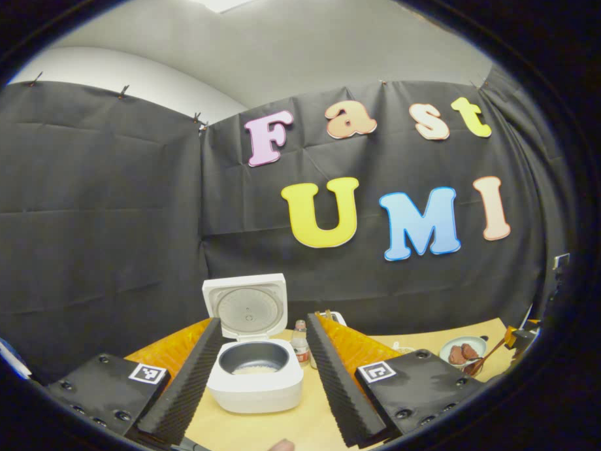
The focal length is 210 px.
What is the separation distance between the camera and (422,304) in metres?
0.78

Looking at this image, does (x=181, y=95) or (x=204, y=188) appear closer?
(x=204, y=188)

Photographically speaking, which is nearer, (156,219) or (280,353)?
(280,353)

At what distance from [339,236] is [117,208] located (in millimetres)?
1026

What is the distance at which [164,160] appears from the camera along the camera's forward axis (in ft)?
3.24

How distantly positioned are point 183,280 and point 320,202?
0.85 m

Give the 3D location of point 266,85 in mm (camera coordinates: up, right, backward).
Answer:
(2641, -422, -2709)

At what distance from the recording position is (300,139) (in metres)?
1.04

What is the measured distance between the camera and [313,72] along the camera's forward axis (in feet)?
7.69

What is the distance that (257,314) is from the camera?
605 mm

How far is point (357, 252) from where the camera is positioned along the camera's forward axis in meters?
0.90

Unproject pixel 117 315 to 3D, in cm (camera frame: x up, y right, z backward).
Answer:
(-45.1, -75.7, -55.7)

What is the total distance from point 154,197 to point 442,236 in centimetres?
141.4

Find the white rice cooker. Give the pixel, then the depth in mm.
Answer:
(255, 377), 381 mm

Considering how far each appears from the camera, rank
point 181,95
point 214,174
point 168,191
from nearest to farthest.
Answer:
point 168,191 → point 214,174 → point 181,95

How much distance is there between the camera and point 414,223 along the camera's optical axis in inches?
32.17

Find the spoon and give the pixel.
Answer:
(487, 357)

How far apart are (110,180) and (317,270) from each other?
1094mm

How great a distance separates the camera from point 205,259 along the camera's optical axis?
3.818ft
